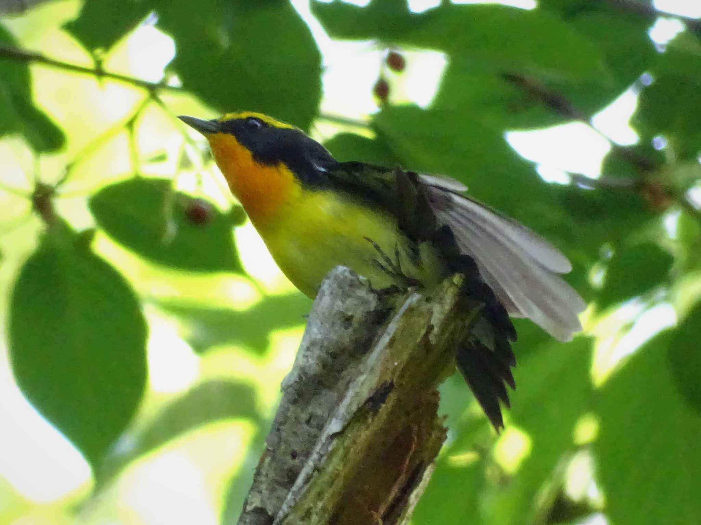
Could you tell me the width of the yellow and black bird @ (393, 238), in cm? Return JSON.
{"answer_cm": 3.3}
